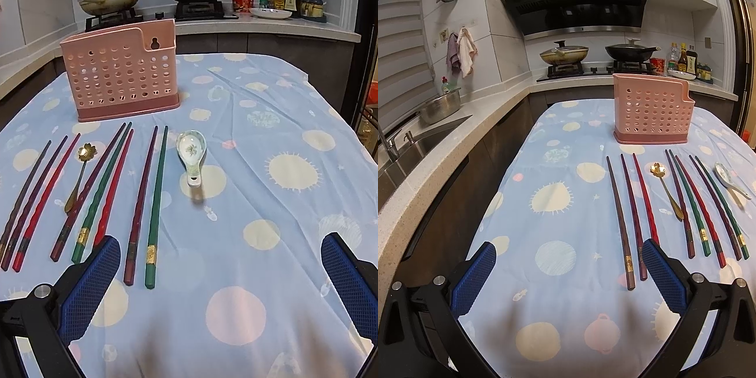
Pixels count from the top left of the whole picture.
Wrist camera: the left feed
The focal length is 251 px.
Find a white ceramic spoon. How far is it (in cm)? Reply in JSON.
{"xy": [192, 156], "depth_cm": 30.6}
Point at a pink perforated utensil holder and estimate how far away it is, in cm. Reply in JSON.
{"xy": [123, 75], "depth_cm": 34.9}
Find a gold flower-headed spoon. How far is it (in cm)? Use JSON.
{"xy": [79, 175], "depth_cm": 28.0}
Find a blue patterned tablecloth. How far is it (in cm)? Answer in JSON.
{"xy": [260, 187], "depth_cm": 26.9}
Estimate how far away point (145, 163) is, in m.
0.296
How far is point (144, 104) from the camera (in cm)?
39.2
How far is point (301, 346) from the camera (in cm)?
14.2
